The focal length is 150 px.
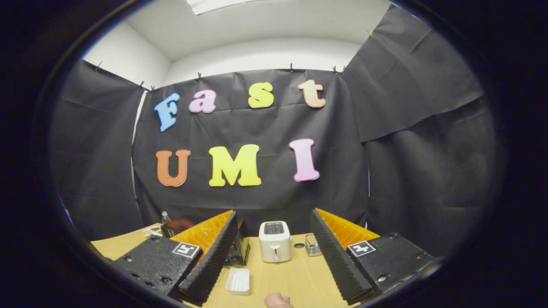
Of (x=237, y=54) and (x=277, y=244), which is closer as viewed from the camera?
(x=277, y=244)

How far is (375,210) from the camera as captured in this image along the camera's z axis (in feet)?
2.60

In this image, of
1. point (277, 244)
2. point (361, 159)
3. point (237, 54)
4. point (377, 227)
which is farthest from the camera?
point (237, 54)

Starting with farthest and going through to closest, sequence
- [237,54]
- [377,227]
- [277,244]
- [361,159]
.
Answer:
1. [237,54]
2. [361,159]
3. [377,227]
4. [277,244]

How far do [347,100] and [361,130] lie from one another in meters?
0.33

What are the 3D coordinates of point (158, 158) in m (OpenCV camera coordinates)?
(-0.970, 0.048, 0.984)

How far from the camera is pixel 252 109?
3.563ft

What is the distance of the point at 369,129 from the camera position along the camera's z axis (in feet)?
2.93

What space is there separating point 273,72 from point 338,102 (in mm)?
625

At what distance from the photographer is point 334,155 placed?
1.02 metres

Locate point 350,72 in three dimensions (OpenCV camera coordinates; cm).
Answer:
(65.5, -77.1, 96.4)

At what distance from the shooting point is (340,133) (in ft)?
3.42

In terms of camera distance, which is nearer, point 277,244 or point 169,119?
point 277,244

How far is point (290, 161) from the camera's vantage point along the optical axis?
101.4 cm

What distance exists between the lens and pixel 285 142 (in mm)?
1046

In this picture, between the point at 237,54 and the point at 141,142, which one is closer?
the point at 141,142

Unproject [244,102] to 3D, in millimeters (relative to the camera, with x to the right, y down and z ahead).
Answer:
(-229, -455, 1091)

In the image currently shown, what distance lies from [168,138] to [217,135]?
45.7 centimetres

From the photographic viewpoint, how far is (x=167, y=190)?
94.1cm

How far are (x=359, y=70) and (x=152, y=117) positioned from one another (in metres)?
1.86

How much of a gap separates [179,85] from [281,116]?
1.05 meters

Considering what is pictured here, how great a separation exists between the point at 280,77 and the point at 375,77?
0.78 metres

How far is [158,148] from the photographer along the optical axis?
1.00m
